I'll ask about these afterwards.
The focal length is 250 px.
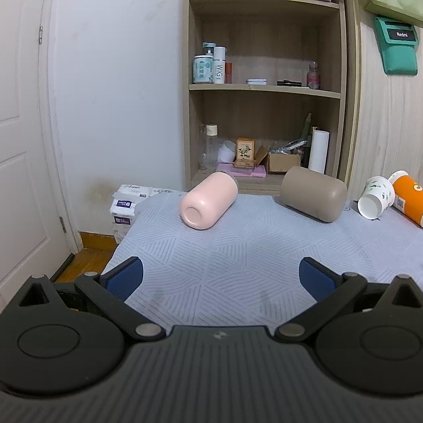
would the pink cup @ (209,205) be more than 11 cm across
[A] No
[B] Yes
A

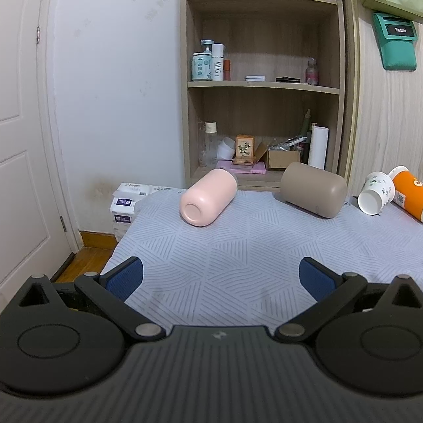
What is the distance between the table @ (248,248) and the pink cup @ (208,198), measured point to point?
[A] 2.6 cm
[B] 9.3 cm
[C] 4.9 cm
B

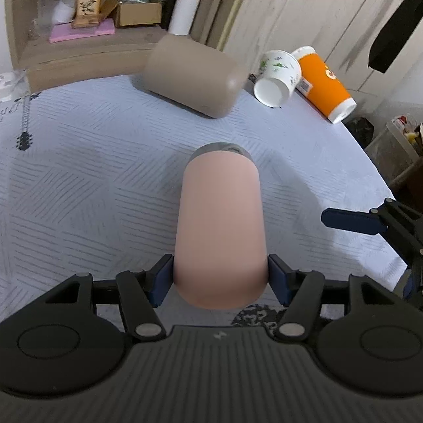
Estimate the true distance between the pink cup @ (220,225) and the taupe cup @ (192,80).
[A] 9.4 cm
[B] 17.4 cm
B

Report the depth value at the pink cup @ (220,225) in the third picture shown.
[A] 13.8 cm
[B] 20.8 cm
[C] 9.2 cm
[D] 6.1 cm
A

